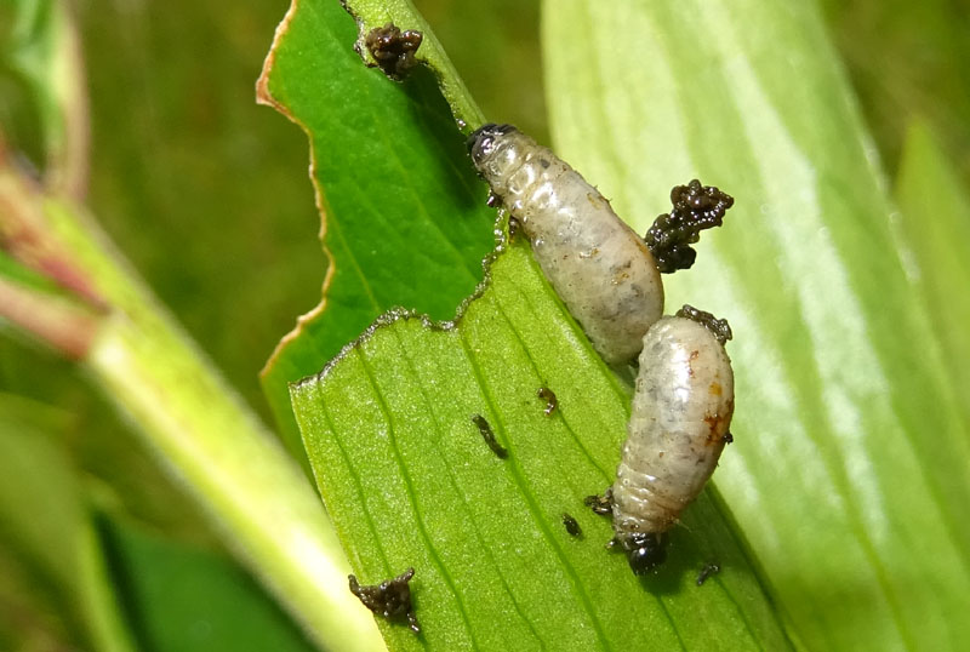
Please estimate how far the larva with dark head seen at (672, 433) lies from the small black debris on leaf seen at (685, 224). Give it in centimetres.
0.7 centimeters
